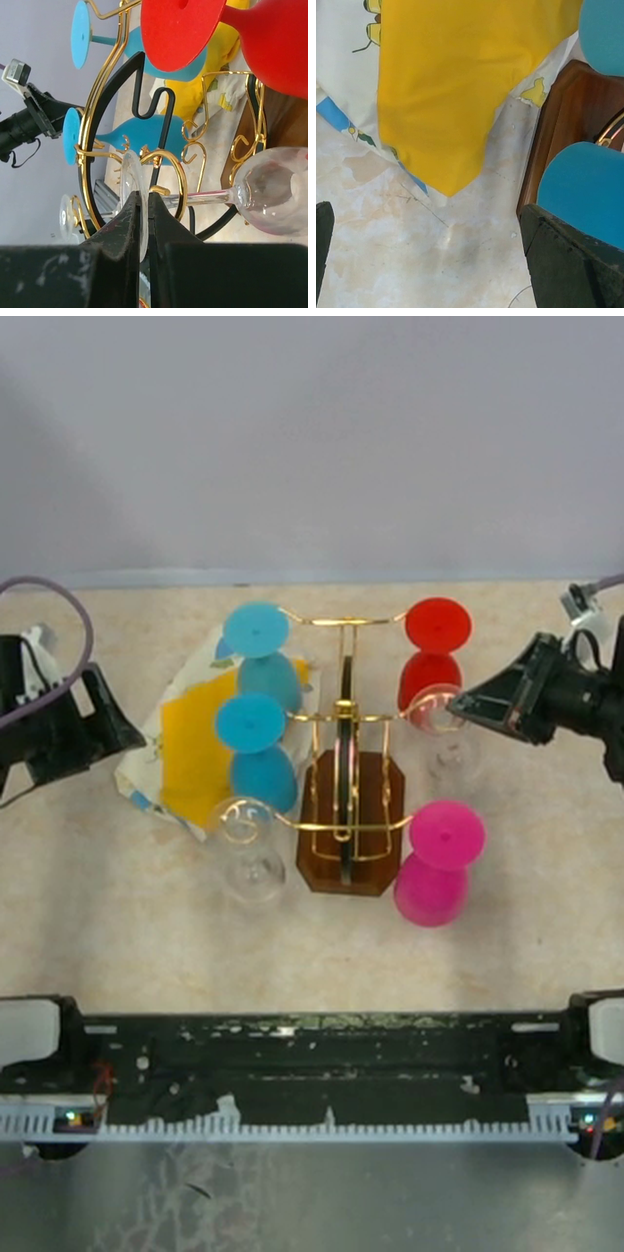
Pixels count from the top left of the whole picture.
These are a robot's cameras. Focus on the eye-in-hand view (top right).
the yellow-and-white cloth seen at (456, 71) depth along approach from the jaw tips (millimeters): 168
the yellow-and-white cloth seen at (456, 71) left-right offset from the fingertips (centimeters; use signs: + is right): 2.4
